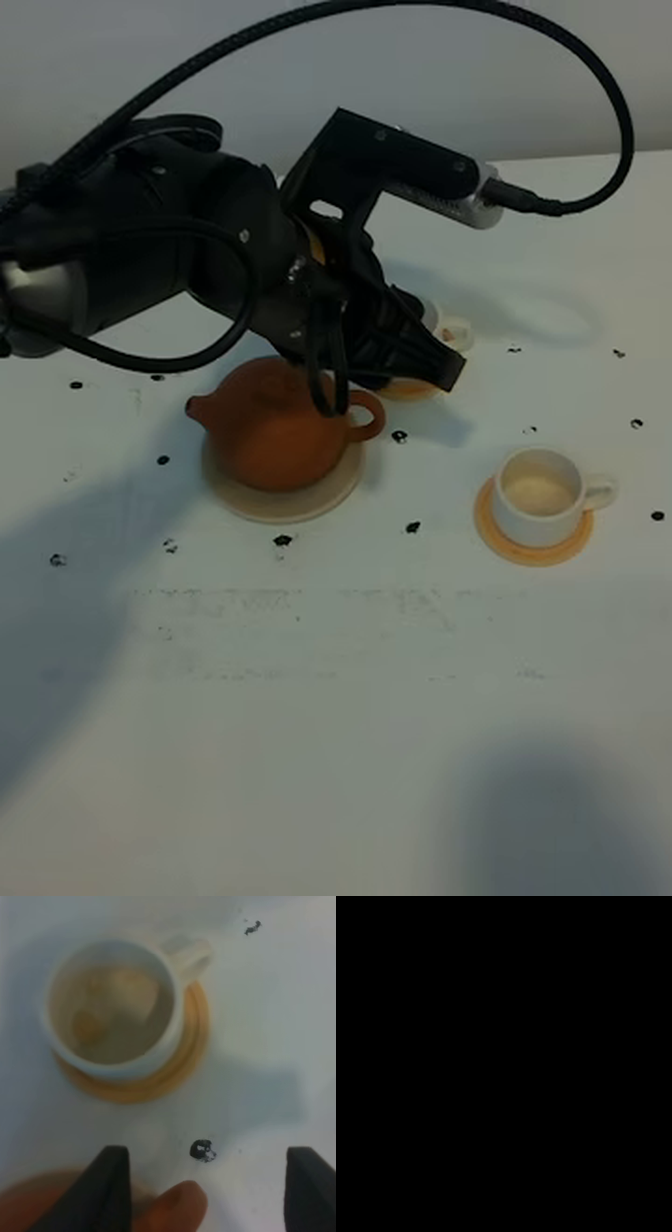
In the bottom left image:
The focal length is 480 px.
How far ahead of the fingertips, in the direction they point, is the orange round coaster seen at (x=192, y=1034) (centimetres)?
10.0

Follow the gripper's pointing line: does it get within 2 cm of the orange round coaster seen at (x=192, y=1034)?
Yes

